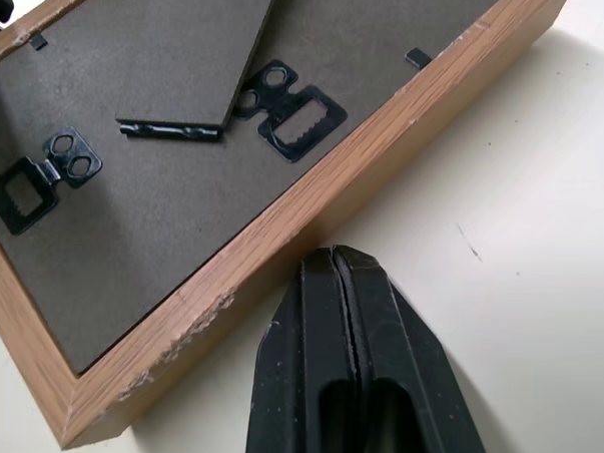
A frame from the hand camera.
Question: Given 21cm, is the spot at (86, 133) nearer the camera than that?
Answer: Yep

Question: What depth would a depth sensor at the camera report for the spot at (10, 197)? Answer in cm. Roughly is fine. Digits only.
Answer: 10

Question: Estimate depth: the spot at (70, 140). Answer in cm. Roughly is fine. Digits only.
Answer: 10

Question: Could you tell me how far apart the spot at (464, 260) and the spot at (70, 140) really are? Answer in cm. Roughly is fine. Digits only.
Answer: 11

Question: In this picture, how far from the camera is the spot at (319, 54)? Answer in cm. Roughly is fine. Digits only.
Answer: 10

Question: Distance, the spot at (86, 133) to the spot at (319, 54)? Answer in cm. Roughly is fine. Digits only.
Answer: 7

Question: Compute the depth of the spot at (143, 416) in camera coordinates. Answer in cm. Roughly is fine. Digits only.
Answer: 9

